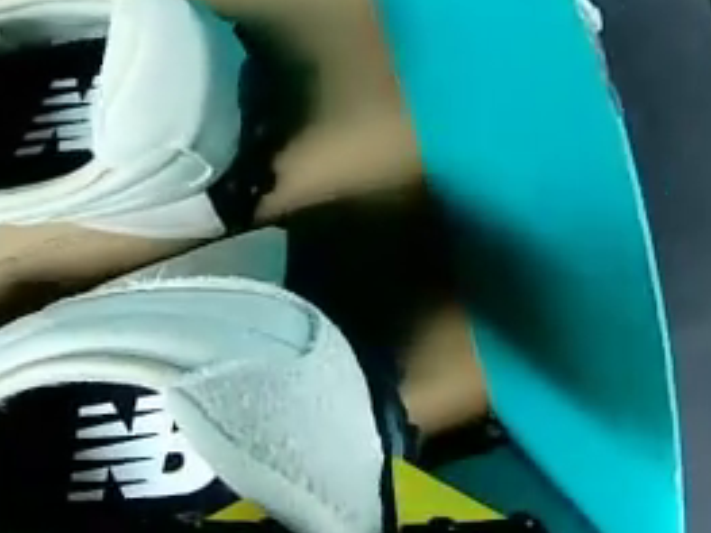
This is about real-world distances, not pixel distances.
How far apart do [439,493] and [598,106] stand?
79mm

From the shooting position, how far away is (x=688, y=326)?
26.7 centimetres

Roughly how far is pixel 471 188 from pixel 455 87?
0.035 meters

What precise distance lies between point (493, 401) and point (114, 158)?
0.186 m

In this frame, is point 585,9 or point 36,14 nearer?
point 585,9

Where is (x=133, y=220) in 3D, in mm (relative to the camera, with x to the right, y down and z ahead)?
(-88, -18, 213)

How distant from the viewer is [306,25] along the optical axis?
0.233 metres

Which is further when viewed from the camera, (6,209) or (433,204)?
(433,204)

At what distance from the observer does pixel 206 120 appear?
14.8 centimetres

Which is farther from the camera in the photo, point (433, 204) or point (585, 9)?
point (433, 204)

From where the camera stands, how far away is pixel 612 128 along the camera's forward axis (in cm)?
9.6

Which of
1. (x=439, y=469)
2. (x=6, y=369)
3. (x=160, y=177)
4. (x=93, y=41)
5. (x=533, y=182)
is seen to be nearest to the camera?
(x=6, y=369)

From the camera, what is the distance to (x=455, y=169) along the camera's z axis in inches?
7.88

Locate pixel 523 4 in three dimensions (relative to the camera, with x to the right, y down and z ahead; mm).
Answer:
(37, -57, 111)

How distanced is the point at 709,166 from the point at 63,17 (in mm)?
310

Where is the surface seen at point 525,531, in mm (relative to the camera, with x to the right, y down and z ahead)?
(29, 45, 86)

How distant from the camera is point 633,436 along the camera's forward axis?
0.119 meters

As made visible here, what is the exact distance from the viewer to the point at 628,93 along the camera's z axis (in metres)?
0.256

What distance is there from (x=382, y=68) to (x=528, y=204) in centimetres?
11.9

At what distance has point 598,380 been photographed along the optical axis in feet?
0.433

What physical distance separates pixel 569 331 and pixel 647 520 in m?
0.055

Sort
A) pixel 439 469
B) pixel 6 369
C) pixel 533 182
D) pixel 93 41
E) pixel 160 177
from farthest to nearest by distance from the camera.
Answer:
1. pixel 439 469
2. pixel 93 41
3. pixel 160 177
4. pixel 533 182
5. pixel 6 369

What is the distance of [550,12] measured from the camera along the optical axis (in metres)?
0.101
